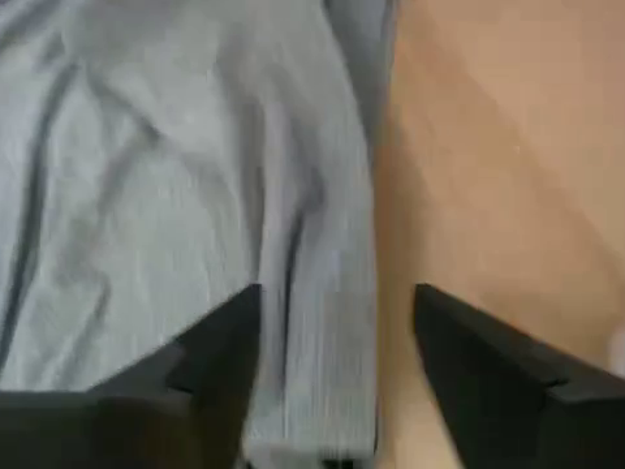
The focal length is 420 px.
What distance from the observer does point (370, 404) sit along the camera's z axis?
0.468 feet

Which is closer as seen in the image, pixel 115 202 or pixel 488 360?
pixel 488 360

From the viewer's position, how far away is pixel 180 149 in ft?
0.628

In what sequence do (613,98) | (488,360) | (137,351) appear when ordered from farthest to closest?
(137,351) → (613,98) → (488,360)

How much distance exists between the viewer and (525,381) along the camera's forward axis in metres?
0.062

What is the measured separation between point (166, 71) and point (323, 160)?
0.098 meters

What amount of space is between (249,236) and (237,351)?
101 mm

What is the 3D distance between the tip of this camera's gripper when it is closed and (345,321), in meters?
0.038

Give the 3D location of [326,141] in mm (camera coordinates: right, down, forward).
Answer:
(5, -35, 160)

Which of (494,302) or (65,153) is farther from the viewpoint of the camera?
(65,153)

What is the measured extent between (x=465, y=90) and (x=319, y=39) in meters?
0.060

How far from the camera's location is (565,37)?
0.149 m

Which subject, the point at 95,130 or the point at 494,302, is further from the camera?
the point at 95,130

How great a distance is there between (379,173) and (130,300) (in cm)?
12.7

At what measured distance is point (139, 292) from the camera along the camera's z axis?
0.642 ft

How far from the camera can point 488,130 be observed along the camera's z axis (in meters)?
0.155

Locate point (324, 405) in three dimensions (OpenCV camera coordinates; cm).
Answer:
(0.4, 5.7, 14.2)

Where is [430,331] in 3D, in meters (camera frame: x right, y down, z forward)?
(0.025, 0.020, 0.090)

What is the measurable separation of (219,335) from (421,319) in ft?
0.149

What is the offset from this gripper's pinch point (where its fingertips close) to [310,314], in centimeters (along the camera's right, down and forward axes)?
(-1.0, 0.9, 3.9)

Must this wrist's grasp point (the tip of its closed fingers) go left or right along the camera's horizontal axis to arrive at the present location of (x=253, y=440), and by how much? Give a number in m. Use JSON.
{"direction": "left", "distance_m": 0.031}

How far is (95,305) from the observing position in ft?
0.655

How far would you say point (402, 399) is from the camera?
0.154 meters

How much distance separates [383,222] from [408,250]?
0.015 metres

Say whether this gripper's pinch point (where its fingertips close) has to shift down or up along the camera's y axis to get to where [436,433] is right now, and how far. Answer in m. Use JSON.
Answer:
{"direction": "down", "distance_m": 0.051}

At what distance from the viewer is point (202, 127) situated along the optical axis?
0.184 metres

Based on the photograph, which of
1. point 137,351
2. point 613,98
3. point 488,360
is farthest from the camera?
point 137,351
